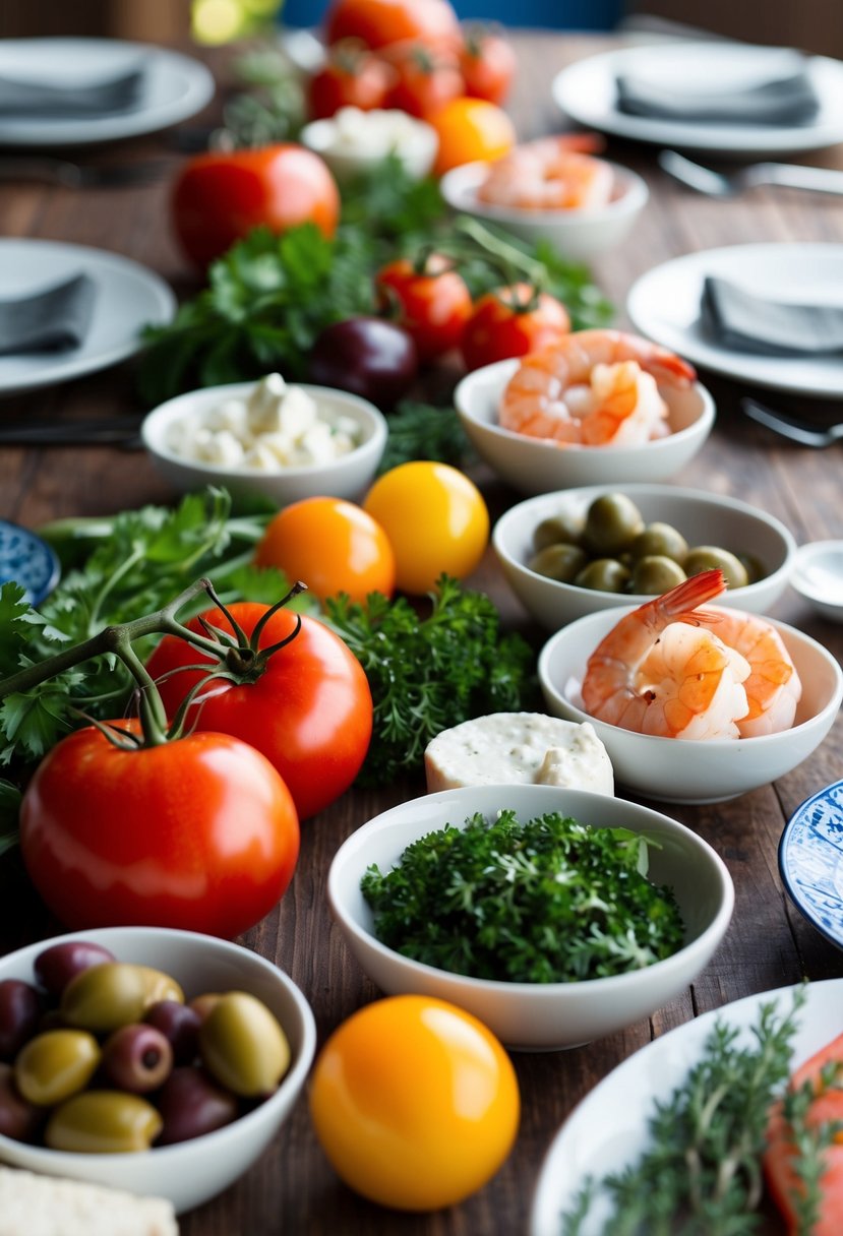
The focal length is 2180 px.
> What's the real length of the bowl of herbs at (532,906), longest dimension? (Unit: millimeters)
116 mm
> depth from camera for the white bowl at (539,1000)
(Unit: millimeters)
609 mm
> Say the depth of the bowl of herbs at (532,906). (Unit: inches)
24.6 in
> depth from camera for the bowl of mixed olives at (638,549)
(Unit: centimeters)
86.4 cm
